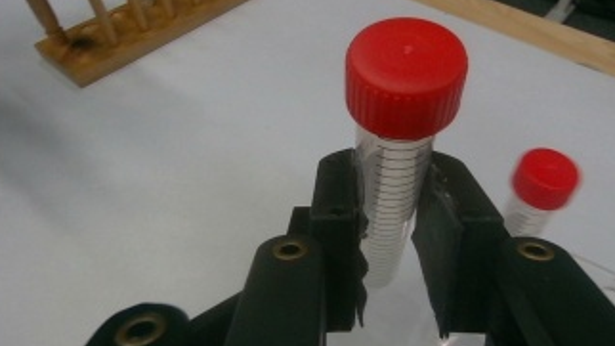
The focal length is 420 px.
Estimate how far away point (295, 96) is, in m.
0.35
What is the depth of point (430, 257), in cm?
8.7
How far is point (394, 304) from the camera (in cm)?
23.7
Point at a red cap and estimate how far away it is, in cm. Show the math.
Position in the image: (545, 174)
Opposite edges: (532, 205), (557, 154)
Span in pixels = √((557 − 532)² + (205 − 154)²) = 57 px
Actual span ≈ 2.0 cm
Depth = focal length × actual span ÷ span in pixels = 420 × 2.0 ÷ 57 = 14.7 cm
